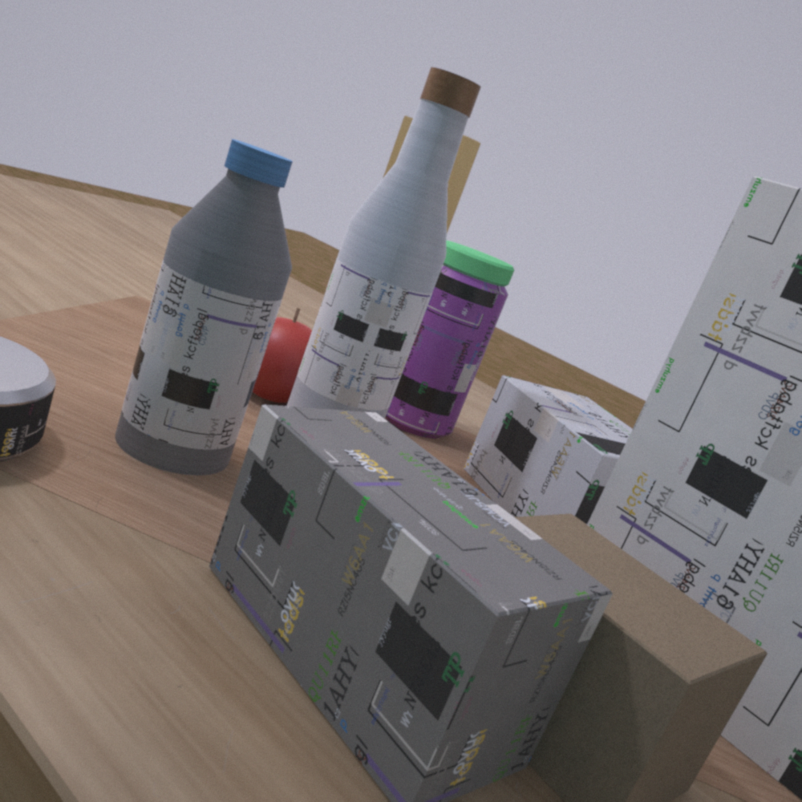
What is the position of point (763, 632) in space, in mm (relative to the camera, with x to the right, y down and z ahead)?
(154, 99, 336)

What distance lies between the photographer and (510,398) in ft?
1.702

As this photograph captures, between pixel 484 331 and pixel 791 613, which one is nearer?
pixel 791 613

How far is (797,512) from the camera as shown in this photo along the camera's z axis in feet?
1.079

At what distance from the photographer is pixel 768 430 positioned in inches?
13.34

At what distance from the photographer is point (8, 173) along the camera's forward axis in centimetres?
438.1

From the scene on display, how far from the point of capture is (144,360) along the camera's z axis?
385 mm

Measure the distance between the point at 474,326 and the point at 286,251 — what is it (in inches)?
8.01

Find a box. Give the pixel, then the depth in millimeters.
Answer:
(403,600), 244 millimeters

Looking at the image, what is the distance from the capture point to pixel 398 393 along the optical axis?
0.577 meters

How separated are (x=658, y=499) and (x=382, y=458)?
15.1 cm

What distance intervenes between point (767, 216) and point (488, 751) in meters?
0.251

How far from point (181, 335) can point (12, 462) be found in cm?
9.3

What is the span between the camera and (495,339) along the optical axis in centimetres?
500.3

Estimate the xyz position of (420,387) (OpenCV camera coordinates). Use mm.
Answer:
(14, -10, 569)

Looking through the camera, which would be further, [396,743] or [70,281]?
[70,281]

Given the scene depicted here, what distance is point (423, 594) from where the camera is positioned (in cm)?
23.8

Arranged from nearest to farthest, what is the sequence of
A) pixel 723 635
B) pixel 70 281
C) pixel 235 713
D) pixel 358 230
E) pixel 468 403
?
pixel 235 713 → pixel 723 635 → pixel 358 230 → pixel 70 281 → pixel 468 403
